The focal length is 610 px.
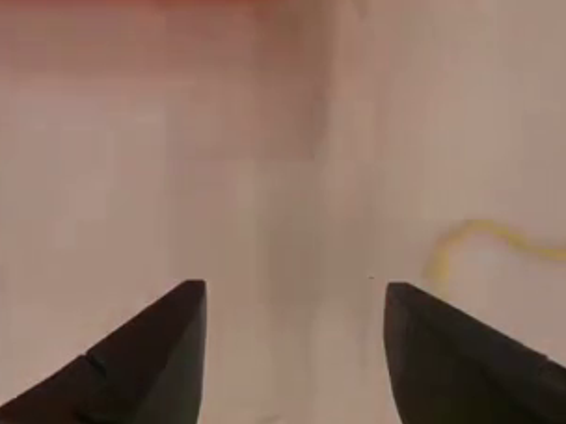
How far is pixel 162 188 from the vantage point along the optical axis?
0.542ft

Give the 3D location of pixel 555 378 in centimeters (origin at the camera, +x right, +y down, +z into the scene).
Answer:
(3.1, 1.9, 7.2)

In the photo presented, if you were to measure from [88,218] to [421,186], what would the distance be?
9.5 cm

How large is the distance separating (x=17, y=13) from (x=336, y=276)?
0.11m

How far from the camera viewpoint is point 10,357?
0.524 feet

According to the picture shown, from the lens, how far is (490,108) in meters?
0.18

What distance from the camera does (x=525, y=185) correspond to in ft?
0.61

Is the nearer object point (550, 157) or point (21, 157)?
point (21, 157)

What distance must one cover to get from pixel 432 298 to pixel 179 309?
0.04 meters

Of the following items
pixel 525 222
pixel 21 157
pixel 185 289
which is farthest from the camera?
pixel 525 222

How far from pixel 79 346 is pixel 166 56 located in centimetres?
8.3

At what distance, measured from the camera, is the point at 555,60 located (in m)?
0.19

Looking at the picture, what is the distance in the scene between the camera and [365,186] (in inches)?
6.95

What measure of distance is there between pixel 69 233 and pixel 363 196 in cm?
8.3

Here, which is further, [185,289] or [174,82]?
[174,82]

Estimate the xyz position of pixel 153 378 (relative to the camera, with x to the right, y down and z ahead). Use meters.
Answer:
(-0.015, 0.019, 0.068)

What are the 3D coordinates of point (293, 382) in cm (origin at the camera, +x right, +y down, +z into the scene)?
(0.3, 4.9, 17.5)

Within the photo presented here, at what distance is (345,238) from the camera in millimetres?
176

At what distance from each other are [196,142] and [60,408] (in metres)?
0.11

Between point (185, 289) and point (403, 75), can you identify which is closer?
point (185, 289)

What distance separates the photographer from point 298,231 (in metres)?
0.17

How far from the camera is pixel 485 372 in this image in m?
0.07

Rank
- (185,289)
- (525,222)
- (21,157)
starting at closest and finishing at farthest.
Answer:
(185,289)
(21,157)
(525,222)
